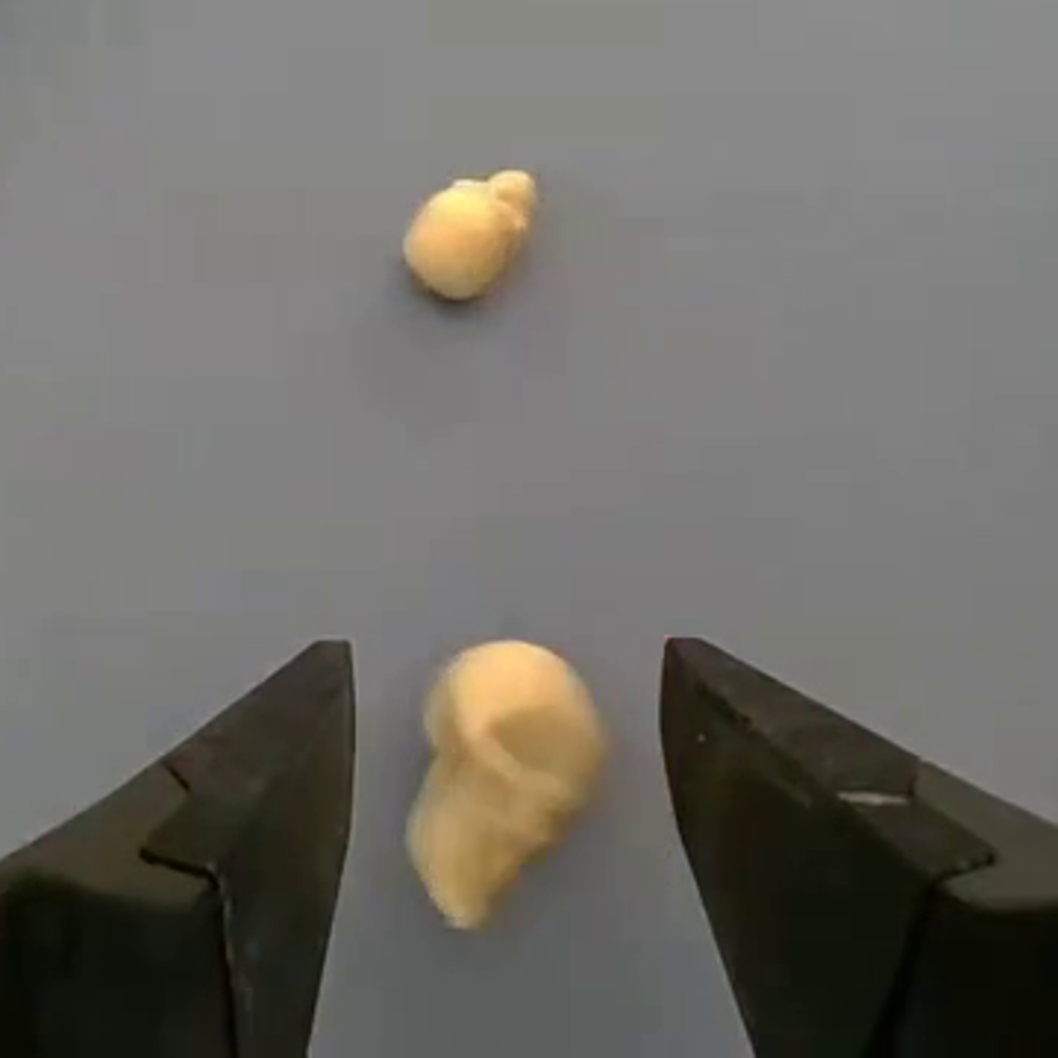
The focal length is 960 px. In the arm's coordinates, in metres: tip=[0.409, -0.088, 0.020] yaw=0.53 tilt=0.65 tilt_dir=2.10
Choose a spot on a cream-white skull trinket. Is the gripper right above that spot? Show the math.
Cream-white skull trinket: at (501, 771)
Going straight down, the gripper lands at: (509, 699)
Gap right in the image ≈ -0.001 m
Gap up in the image ≈ -0.008 m
Image right, in the arm's axes = (cos(yaw), sin(yaw)) = (cos(0.53), sin(0.53)) = (0.863, 0.506)
Image up, in the arm's axes = (-sin(yaw), cos(yaw)) = (-0.506, 0.863)
Move = gap right * image right + gap up * image up = -0.001 * (0.863, 0.506) + (-0.008) * (-0.506, 0.863) = (0.003, -0.007) m
New position = tip + move = (0.409, -0.088) + (0.003, -0.007) = (0.412, -0.095) m
Distance to move = sqrt(0.003^2 + (-0.007)^2) = 0.008 m
Lined up (within 0.02 m)? 0.008 < 0.02, so yes
